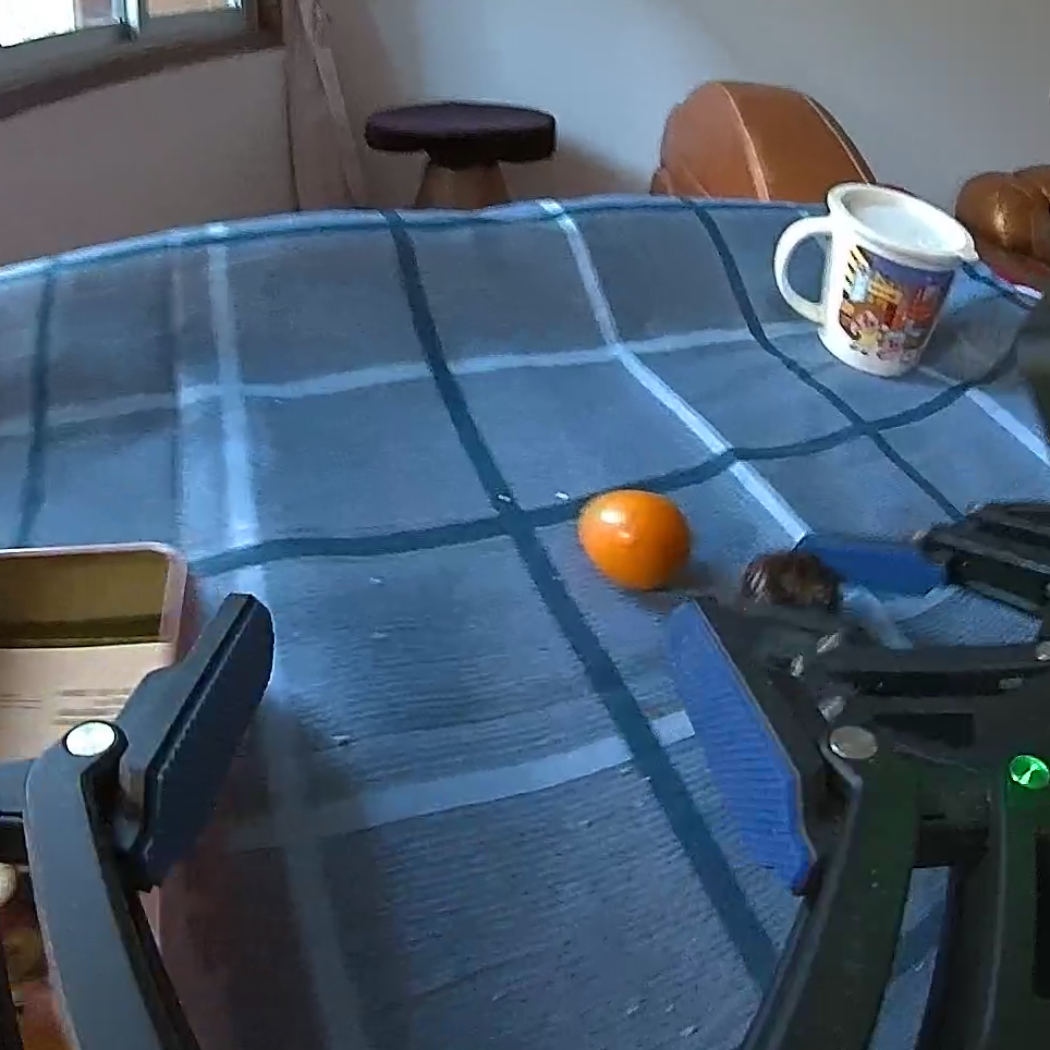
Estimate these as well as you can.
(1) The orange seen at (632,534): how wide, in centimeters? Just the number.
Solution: 3.9
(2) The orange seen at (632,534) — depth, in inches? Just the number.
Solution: 8.7
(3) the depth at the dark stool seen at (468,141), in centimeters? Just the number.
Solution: 191.5
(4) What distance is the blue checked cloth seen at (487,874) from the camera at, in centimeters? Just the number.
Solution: 14.6
